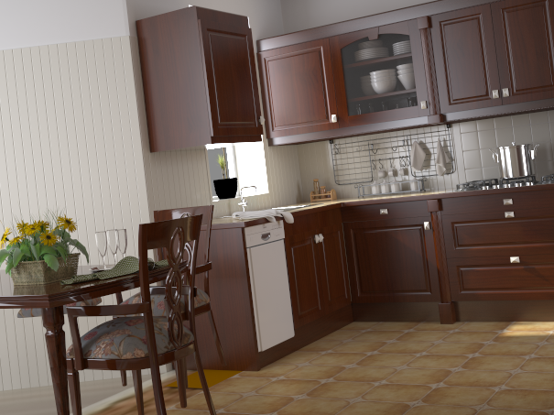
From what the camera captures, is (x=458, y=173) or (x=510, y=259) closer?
(x=510, y=259)

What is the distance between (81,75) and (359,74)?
1.90 metres

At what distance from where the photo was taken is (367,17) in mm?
5397

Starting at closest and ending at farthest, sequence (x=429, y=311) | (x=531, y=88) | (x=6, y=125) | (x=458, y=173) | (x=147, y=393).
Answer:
1. (x=147, y=393)
2. (x=6, y=125)
3. (x=531, y=88)
4. (x=429, y=311)
5. (x=458, y=173)

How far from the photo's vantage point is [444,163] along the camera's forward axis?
562 cm

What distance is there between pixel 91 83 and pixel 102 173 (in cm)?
52

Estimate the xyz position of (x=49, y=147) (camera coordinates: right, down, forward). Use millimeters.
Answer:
(-1311, -348, 4601)

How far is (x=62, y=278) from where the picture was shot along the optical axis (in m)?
2.89

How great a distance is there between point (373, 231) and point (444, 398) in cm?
192

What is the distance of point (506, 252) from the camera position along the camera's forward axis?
16.3 ft

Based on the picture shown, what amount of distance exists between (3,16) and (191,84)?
1.19 meters

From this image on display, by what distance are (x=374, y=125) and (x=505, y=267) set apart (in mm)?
1257

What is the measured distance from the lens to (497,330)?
4827 mm

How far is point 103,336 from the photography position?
2.72 meters

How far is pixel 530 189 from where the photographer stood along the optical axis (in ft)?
15.8

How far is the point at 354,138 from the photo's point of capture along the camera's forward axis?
6.01 metres

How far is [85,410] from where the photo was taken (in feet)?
13.2

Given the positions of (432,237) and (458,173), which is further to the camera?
(458,173)

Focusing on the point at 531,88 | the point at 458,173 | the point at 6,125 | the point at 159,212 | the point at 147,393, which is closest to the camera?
the point at 159,212

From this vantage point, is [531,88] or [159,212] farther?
[531,88]

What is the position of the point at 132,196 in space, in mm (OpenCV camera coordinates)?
(-833, -64, 4628)

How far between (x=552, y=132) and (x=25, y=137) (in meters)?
3.32

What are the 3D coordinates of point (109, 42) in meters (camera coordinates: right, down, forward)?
(-0.97, -0.95, 4.59)
